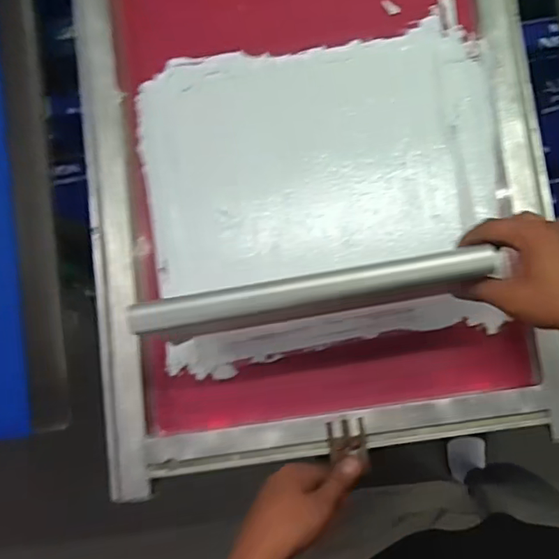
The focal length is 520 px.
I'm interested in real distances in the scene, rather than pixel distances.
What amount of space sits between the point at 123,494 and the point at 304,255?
30.5cm

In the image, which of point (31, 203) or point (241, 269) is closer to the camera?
point (241, 269)

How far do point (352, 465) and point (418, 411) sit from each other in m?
0.086

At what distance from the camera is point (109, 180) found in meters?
0.614

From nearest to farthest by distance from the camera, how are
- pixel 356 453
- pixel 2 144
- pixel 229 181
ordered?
pixel 356 453, pixel 229 181, pixel 2 144

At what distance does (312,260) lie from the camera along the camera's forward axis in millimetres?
577

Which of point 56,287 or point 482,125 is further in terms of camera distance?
point 56,287

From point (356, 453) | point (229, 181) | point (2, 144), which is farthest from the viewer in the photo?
point (2, 144)

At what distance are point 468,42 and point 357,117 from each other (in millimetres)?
152

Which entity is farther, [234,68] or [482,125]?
[234,68]

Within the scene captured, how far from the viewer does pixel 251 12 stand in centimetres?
63.9

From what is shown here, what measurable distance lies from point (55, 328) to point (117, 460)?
18.2cm

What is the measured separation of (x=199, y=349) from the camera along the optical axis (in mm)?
581

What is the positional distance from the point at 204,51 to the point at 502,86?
0.341m

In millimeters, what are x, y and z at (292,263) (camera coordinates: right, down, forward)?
(19, -17, 582)

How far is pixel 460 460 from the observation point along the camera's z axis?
1199 mm

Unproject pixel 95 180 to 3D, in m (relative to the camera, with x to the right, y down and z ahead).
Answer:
(-0.188, -0.104, 0.616)

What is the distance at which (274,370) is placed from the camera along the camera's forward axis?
57.2cm

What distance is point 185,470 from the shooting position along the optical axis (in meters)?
0.543

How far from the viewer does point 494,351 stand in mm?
527

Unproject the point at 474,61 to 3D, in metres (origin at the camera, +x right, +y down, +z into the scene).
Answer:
(0.220, -0.244, 0.564)

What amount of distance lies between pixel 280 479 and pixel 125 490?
174 millimetres

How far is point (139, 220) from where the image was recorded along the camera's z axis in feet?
2.024
